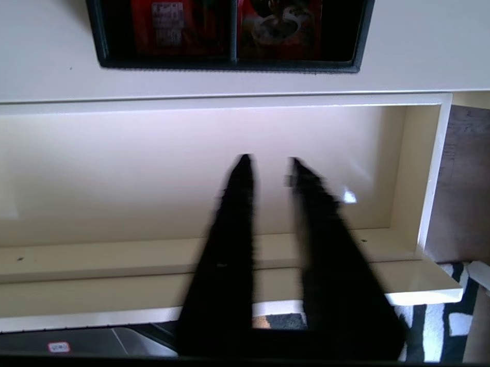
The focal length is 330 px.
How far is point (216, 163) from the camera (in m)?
0.410
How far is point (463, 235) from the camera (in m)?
0.788
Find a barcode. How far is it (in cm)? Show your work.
Pixel: (172, 16)
Opposite edges: (152, 15), (183, 15)
Size in the image = 183 - 152 = 31 px
Actual size ~ 2.3 cm
Depth = focal length * actual size / size in the image = 330 * 2.3 / 31 = 24.5 cm
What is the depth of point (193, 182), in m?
0.418
